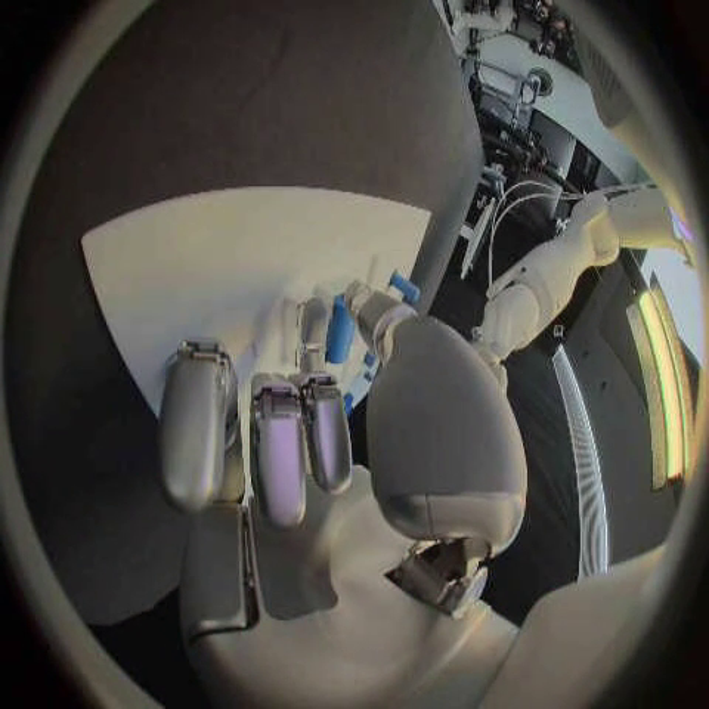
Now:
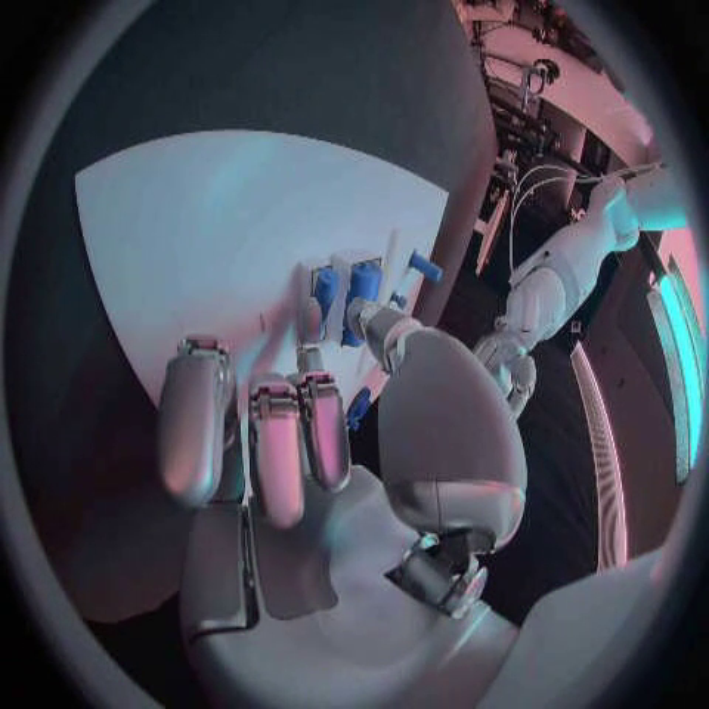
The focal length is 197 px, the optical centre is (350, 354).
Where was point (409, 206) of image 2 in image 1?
[390, 232]
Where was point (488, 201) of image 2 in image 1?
[474, 209]
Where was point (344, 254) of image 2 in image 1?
[327, 285]
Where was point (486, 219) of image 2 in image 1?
[472, 225]
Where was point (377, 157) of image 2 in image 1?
[360, 194]
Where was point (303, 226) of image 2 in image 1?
[290, 265]
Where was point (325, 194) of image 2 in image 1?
[311, 235]
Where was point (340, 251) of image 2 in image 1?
[323, 282]
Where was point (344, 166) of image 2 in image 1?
[329, 207]
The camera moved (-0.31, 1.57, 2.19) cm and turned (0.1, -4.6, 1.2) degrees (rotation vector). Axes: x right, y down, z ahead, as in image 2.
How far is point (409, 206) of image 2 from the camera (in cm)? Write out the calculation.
In image 1: (390, 232)
Lens distortion: too large to triangulate
Estimated depth ≈ 19.6 cm
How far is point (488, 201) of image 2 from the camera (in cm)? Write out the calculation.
In image 1: (474, 209)
Lens distortion: too large to triangulate
Estimated depth ≈ 102.8 cm
